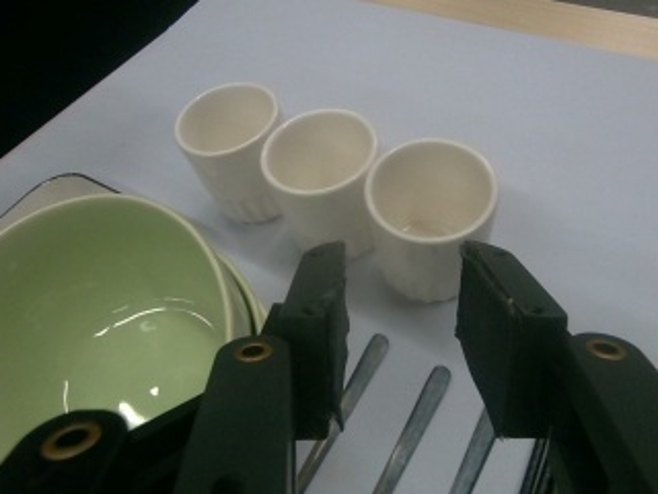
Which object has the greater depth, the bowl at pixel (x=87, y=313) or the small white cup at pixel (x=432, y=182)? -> The small white cup.
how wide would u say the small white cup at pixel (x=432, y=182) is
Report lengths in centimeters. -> 5.3cm.
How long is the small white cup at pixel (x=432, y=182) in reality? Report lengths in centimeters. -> 8.4cm.
